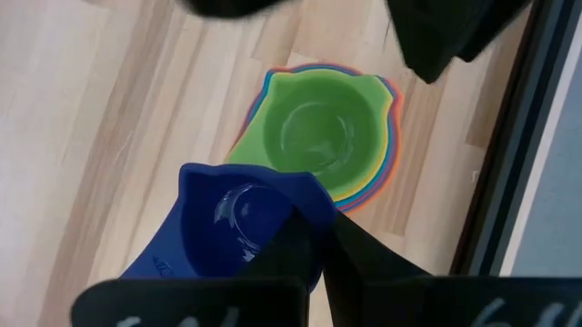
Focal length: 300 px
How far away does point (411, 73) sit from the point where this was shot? approx. 0.217m
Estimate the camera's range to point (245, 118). approx. 0.219m
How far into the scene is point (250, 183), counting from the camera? approx. 0.106m
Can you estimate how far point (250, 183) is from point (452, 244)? approx. 0.178m
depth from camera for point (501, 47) approx. 0.216m
